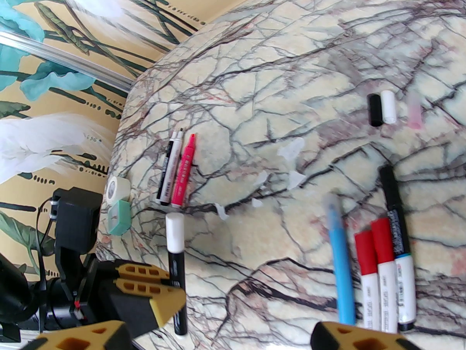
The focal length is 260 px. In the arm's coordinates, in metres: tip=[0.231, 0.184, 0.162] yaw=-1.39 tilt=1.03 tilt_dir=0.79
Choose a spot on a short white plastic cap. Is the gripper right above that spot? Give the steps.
Short white plastic cap: at (174, 220)
Where the gripper would land: (347, 285)
Offset right in the picture ≈ -0.106 m
Offset up in the picture ≈ 0.060 m
Picture right, in the arm's axes = (cos(yaw), sin(yaw)) = (cos(-1.39), sin(-1.39)) = (0.180, -0.984)
Picture up, in the arm's axes = (-sin(yaw), cos(yaw)) = (0.984, 0.180)
Move = offset right × picture right + offset up × picture up = -0.106 × (0.180, -0.984) + 0.060 × (0.984, 0.180) = (0.040, 0.115) m
New position = tip + move = (0.231, 0.184) + (0.040, 0.115) = (0.271, 0.299) m
Length of the move = √(0.040² + 0.115²) = 0.122 m
Lined up (within 0.02 m)? 0.122 ≥ 0.02, so no
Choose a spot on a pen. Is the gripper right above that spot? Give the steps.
Pen: at (405, 268)
Where the gripper would land: (347, 285)
Offset right in the picture ≈ 0.054 m
Offset up in the picture ≈ 0.007 m
Picture right, in the arm's axes = (cos(yaw), sin(yaw)) = (cos(-1.39), sin(-1.39)) = (0.180, -0.984)
Picture up, in the arm's axes = (-sin(yaw), cos(yaw)) = (0.984, 0.180)
Move = offset right × picture right + offset up × picture up = 0.054 × (0.180, -0.984) + 0.007 × (0.984, 0.180) = (0.017, -0.052) m
New position = tip + move = (0.231, 0.184) + (0.017, -0.052) = (0.248, 0.132) m
Length of the move = √(0.017² + (-0.052)²) = 0.055 m
Lined up (within 0.02 m)? 0.055 ≥ 0.02, so no
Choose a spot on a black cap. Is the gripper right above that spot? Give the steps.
Black cap: at (389, 184)
Where the gripper would land: (347, 285)
Offset right in the picture ≈ 0.048 m
Offset up in the picture ≈ 0.080 m
Picture right, in the arm's axes = (cos(yaw), sin(yaw)) = (cos(-1.39), sin(-1.39)) = (0.180, -0.984)
Picture up, in the arm's axes = (-sin(yaw), cos(yaw)) = (0.984, 0.180)
Move = offset right × picture right + offset up × picture up = 0.048 × (0.180, -0.984) + 0.080 × (0.984, 0.180) = (0.087, -0.033) m
New position = tip + move = (0.231, 0.184) + (0.087, -0.033) = (0.318, 0.151) m
Length of the move = √(0.087² + (-0.033)²) = 0.093 m
Lined up (within 0.02 m)? 0.093 ≥ 0.02, so no
